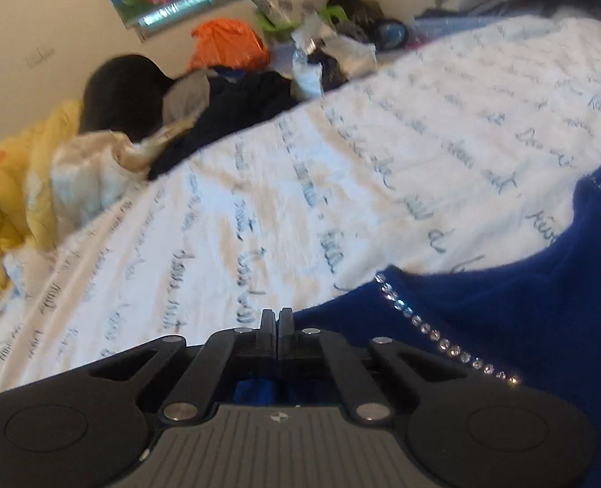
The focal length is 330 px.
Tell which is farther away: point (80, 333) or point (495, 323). Point (80, 333).
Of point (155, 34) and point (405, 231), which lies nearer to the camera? Point (405, 231).
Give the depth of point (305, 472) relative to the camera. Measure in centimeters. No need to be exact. Around 4 cm.
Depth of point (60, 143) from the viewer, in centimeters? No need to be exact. Around 52 cm.
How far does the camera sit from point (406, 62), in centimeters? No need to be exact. Around 47 cm.
